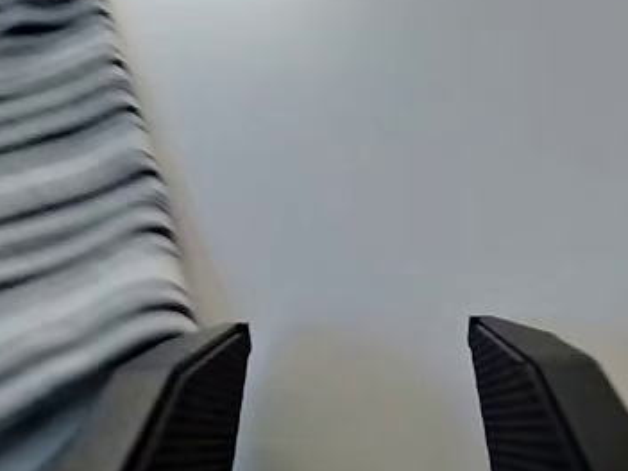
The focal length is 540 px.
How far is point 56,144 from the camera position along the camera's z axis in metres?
0.151

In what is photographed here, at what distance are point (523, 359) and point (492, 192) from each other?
0.073 m

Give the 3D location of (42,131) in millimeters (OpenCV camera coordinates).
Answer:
(-69, -26, 153)

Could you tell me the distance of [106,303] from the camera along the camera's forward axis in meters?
0.127

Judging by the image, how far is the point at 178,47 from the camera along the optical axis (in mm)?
171

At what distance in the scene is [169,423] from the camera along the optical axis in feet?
0.224

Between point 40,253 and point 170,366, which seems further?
point 40,253

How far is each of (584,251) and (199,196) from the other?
10.0cm

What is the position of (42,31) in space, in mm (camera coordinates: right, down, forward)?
(-76, -58, 170)

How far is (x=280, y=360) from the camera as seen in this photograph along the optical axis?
119 millimetres

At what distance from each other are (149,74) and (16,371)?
0.090 metres

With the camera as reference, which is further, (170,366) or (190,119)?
(190,119)

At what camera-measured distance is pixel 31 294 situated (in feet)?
0.427

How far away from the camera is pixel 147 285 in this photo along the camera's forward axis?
0.422 feet

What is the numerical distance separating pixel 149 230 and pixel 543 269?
0.096 metres

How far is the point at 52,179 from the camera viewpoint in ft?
0.476

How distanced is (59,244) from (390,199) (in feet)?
0.261

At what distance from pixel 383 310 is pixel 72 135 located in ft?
0.309

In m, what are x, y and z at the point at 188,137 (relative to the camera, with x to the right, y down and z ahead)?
(-0.034, -0.027, 0.158)

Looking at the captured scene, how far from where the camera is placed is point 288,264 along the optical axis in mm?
134

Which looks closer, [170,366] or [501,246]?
[170,366]
